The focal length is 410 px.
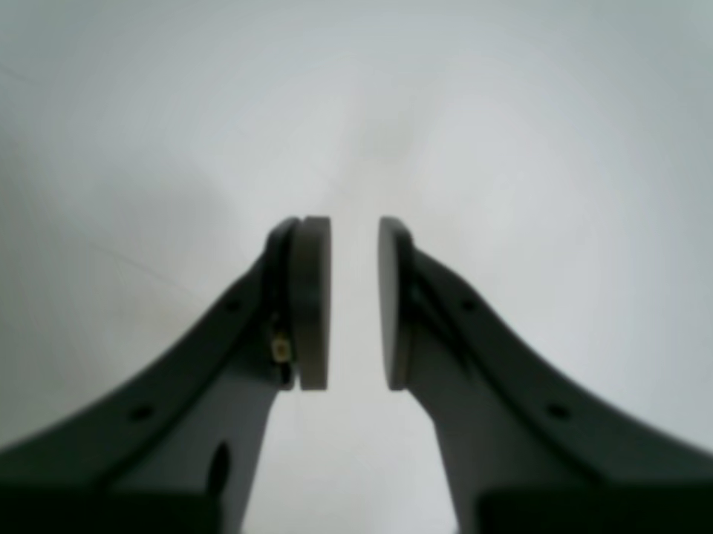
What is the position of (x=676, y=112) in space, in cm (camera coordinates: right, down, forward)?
(20.1, -9.7, 25.6)

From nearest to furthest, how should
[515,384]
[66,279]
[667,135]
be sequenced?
[515,384] < [66,279] < [667,135]

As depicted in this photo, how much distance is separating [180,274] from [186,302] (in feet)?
0.045

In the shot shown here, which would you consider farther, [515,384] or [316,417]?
[316,417]

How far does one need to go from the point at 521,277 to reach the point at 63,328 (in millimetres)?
228

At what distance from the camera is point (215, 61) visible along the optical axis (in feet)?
0.688

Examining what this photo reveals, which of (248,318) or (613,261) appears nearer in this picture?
(248,318)

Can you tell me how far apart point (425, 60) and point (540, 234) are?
118mm

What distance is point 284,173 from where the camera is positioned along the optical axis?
209mm

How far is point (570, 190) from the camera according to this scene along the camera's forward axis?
0.776 feet

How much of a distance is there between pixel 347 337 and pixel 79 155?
156 millimetres

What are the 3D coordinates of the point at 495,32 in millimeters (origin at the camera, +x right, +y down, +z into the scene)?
(82, -139, 242)

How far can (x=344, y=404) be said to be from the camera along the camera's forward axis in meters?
0.200

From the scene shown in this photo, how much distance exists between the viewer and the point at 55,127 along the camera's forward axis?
0.628 ft

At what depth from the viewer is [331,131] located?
0.216 metres

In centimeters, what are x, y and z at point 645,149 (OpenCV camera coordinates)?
(17.6, -7.2, 24.9)

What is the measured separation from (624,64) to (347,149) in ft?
0.618

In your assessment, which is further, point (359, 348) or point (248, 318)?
point (359, 348)

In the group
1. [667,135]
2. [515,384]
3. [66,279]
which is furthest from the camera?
[667,135]

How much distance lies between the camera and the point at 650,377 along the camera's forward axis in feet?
0.752

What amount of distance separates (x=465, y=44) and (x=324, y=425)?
225 mm

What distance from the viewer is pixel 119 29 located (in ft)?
0.666

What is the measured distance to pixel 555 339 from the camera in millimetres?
222
